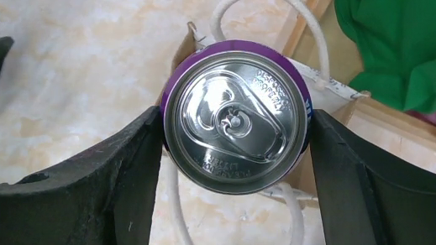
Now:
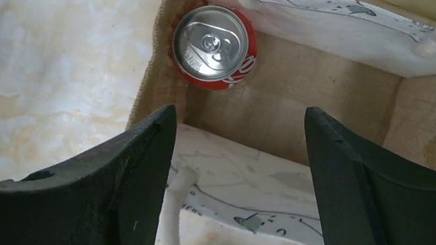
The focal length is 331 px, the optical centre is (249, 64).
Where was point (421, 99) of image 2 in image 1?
hidden
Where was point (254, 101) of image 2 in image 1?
hidden
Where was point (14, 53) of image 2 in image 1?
[44, 88]
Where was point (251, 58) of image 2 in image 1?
hidden
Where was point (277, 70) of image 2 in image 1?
hidden
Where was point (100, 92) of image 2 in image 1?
[106, 121]
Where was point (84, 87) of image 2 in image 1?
[95, 116]
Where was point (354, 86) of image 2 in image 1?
hidden
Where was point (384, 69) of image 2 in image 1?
hidden
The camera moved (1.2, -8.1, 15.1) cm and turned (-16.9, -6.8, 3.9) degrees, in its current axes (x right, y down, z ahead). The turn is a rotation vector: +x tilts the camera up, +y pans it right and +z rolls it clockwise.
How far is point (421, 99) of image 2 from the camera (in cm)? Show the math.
Same point in image 1: hidden, so can't triangulate
Depth by eye ≈ 26.1 cm
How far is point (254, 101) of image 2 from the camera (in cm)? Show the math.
Same point in image 1: hidden, so can't triangulate
Depth by eye ≈ 34.1 cm
